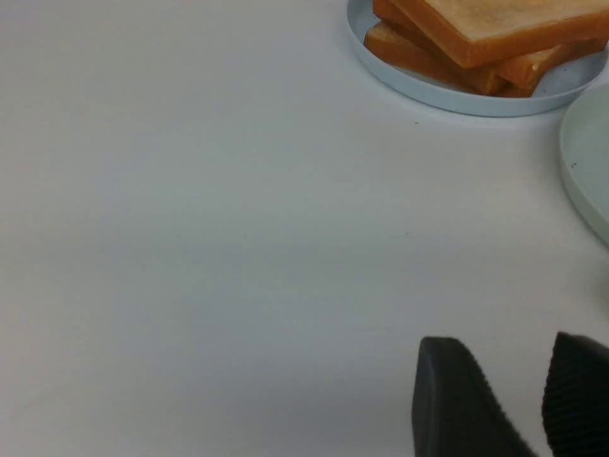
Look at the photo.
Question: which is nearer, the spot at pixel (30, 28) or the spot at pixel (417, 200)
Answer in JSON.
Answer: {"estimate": "spot at pixel (417, 200)"}

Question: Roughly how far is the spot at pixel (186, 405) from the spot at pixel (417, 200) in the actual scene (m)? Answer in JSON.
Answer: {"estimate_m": 0.166}

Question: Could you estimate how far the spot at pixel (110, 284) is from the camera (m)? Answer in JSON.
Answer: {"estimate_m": 0.266}

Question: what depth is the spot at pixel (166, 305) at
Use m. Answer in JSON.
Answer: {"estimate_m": 0.260}

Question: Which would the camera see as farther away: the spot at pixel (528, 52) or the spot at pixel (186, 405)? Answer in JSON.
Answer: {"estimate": "spot at pixel (528, 52)"}

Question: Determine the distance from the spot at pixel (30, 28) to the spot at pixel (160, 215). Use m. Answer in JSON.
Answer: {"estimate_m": 0.215}

